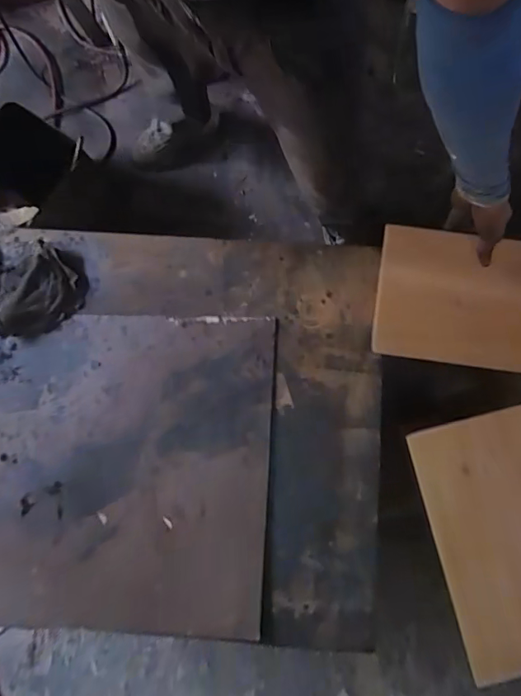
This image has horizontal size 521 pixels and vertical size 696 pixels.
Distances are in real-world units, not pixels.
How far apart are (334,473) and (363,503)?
0.214ft

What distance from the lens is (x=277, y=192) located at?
128.4 centimetres

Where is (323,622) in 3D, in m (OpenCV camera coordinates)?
(0.107, 0.415, 0.789)

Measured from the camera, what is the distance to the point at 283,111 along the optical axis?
1.925 feet

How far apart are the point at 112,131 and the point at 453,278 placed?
111.3cm

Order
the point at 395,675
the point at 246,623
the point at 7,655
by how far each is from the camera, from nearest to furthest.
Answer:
1. the point at 246,623
2. the point at 395,675
3. the point at 7,655

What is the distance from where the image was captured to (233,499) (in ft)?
2.63

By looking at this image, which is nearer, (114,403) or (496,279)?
(496,279)

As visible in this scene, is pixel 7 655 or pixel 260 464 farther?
pixel 7 655

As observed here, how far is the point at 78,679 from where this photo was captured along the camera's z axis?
4.194 ft

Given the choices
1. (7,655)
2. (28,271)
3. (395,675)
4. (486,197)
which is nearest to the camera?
(486,197)

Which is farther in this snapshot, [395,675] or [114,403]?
[395,675]

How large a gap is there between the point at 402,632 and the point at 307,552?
0.59 metres

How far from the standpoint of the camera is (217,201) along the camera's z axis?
4.247 ft

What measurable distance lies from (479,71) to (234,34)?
29.5 centimetres

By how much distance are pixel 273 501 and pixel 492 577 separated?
33.8 cm

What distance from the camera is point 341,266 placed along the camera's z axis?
81.5cm

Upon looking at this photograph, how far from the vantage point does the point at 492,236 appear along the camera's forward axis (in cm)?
59.2

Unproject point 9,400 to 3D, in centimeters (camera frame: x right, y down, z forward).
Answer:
(-42.1, 7.6, 87.7)

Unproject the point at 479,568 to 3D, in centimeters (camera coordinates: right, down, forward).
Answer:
(30.9, 29.8, 66.1)

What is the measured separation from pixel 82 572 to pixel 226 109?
1160 mm

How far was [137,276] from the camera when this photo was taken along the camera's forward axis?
2.824 ft

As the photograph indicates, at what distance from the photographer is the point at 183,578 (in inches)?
32.79
